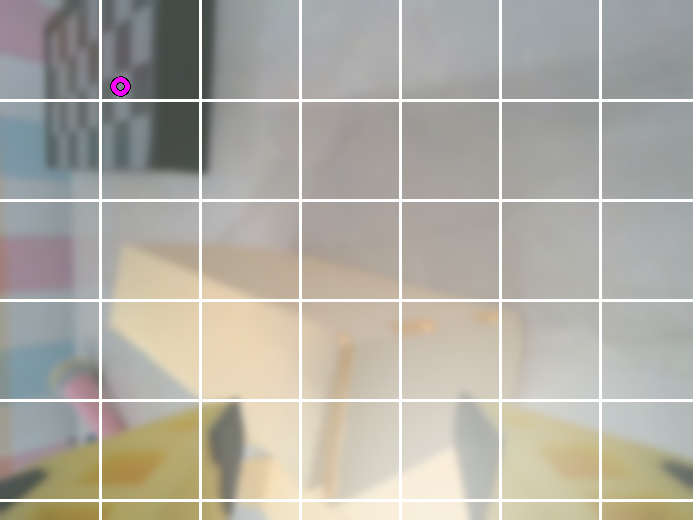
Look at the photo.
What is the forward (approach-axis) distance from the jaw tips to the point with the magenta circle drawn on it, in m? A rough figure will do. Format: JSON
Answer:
{"estimate_m": 0.32}
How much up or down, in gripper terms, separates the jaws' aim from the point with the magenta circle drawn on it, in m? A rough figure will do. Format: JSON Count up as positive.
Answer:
{"up_m": 0.05}
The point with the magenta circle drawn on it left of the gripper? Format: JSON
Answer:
{"estimate": true}
